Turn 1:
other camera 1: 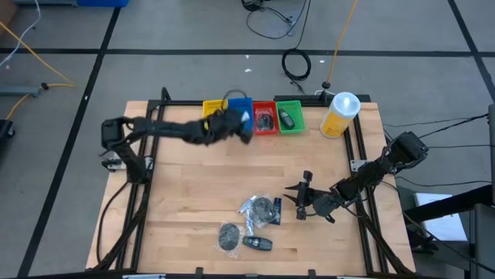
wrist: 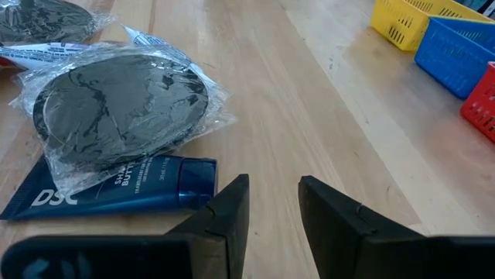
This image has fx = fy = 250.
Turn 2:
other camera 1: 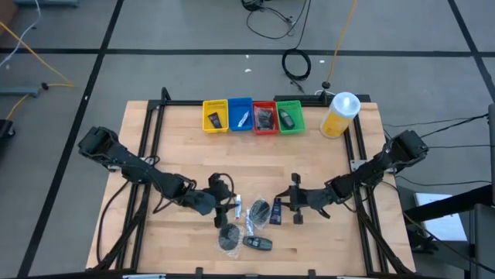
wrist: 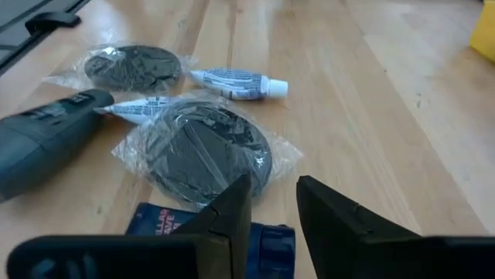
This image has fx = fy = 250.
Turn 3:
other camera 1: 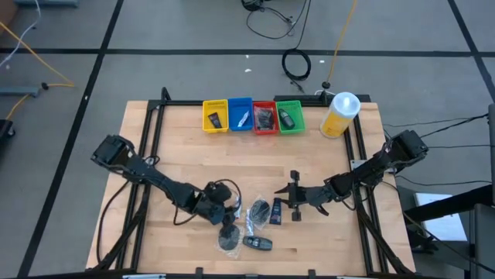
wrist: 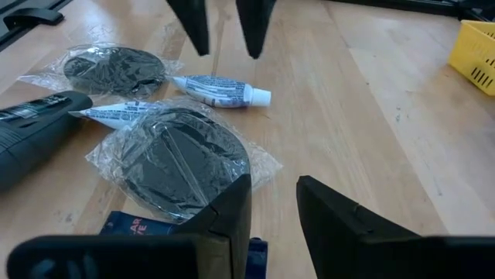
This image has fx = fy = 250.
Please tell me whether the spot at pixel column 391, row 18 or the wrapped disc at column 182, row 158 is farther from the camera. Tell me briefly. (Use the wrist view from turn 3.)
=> The spot at pixel column 391, row 18 sits farther back.
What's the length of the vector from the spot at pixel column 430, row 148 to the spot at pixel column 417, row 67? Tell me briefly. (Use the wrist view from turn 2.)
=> Roughly 0.143 meters.
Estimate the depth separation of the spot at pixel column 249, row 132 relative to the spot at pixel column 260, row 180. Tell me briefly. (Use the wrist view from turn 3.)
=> 0.038 meters behind.
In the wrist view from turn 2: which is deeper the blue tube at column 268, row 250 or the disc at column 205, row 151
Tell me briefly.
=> I think the disc.
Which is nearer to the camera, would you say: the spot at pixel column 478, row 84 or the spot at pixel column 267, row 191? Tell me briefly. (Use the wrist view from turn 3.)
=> The spot at pixel column 267, row 191, I think.
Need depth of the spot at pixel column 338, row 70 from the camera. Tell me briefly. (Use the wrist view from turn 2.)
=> Looks like 0.296 meters.
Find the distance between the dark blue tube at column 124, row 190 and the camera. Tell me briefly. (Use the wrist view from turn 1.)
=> I'd say 0.123 meters.
